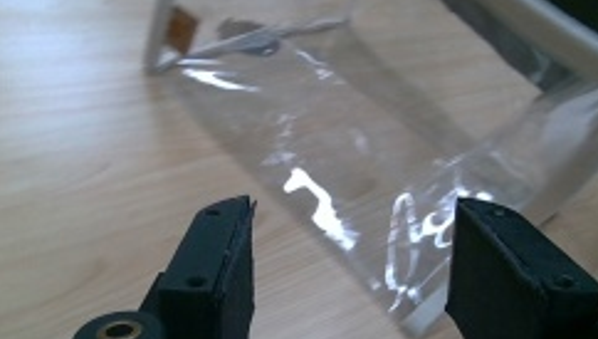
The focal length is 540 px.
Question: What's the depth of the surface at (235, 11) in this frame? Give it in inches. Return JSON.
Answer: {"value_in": 18.0}

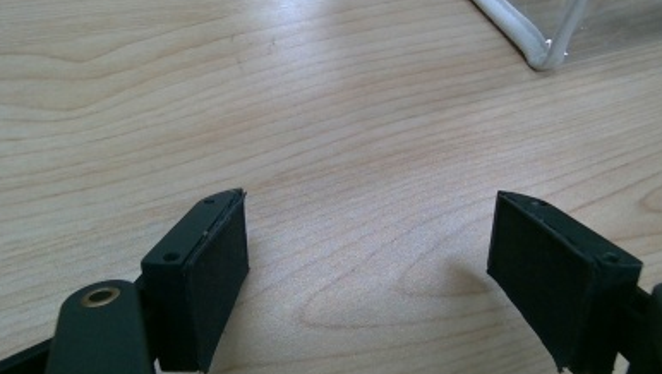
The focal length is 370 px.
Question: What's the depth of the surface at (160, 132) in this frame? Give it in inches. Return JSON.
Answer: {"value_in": 5.0}

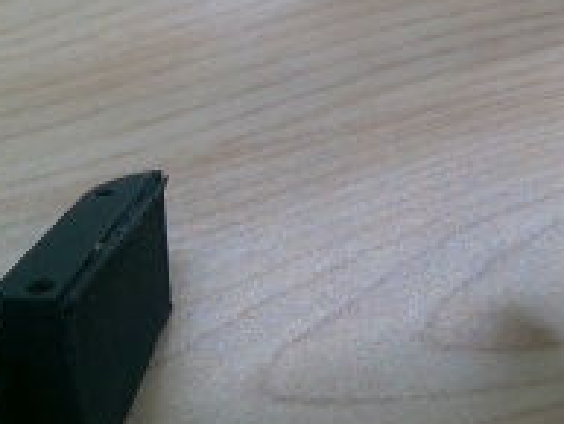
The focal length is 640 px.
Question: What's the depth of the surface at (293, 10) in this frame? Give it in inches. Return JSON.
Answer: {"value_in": 5.5}

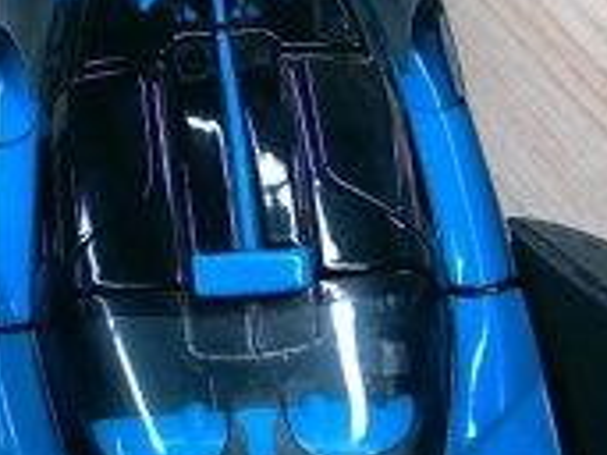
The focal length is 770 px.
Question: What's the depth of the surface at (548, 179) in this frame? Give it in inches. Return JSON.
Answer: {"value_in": 5.1}

